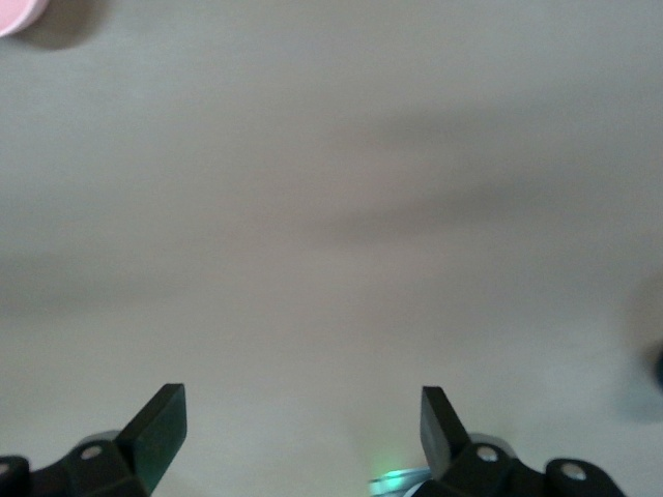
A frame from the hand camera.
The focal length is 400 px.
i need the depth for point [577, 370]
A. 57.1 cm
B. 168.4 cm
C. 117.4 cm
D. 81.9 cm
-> A
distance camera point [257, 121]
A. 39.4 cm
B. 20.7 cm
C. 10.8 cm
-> A
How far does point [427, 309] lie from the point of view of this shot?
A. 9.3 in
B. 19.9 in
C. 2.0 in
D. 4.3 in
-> B
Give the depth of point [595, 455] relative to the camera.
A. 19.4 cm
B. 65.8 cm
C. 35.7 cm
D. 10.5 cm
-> B
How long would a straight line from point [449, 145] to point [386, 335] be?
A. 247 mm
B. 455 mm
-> A
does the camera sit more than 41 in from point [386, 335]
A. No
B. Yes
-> A
